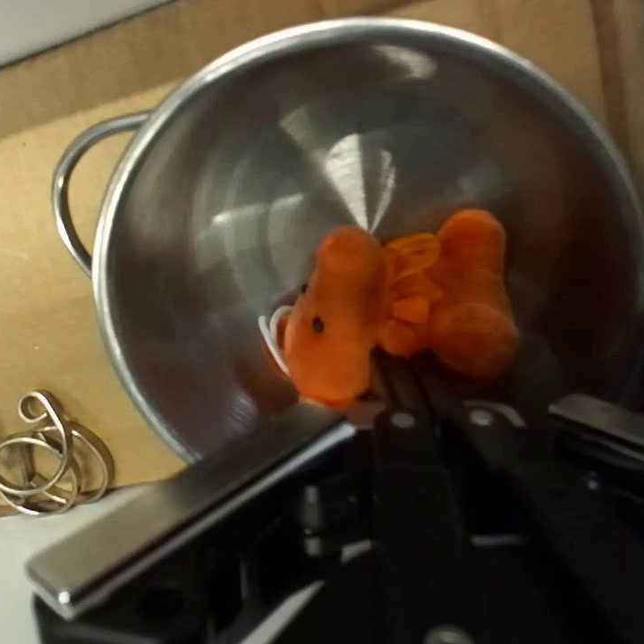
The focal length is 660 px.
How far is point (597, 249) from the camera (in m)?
0.155
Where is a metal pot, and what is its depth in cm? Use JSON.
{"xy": [369, 122], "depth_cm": 16.6}
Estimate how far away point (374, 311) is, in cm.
15.6
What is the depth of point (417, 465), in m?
0.108
